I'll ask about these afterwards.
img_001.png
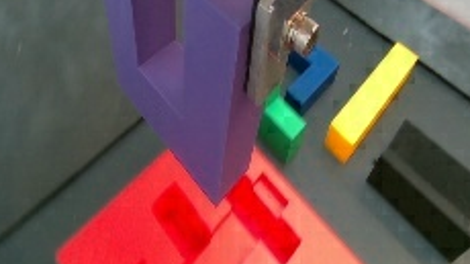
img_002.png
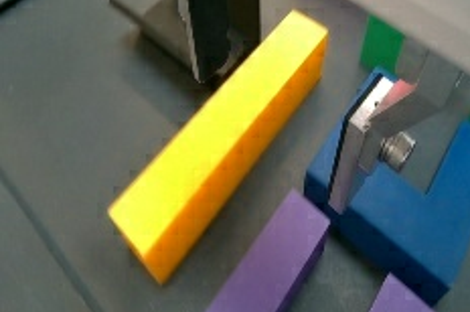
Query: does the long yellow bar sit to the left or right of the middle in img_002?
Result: Left
